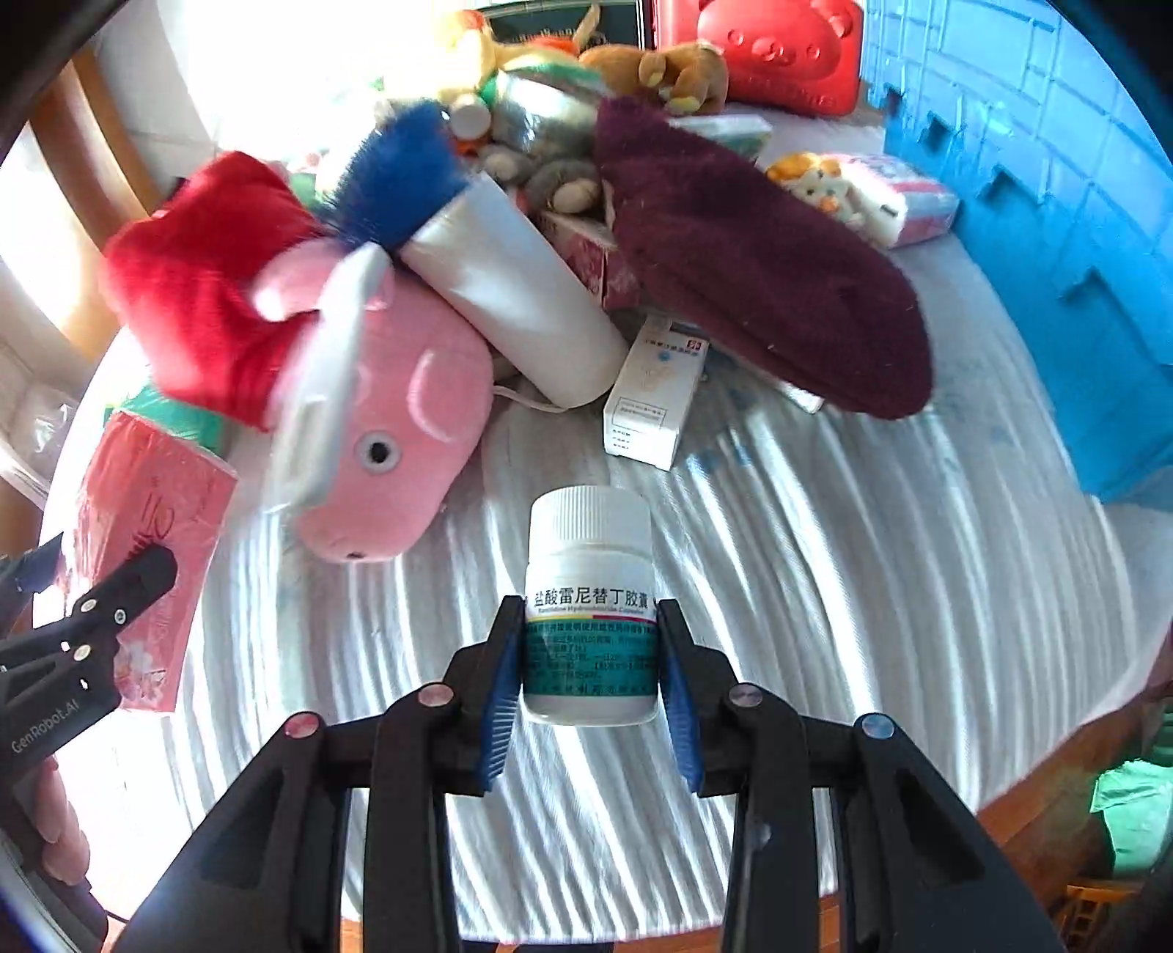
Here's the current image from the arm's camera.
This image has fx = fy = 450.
How wide is the white pill bottle at pixel [592, 646] where the fingers would close on it?
Answer:
~3.1cm
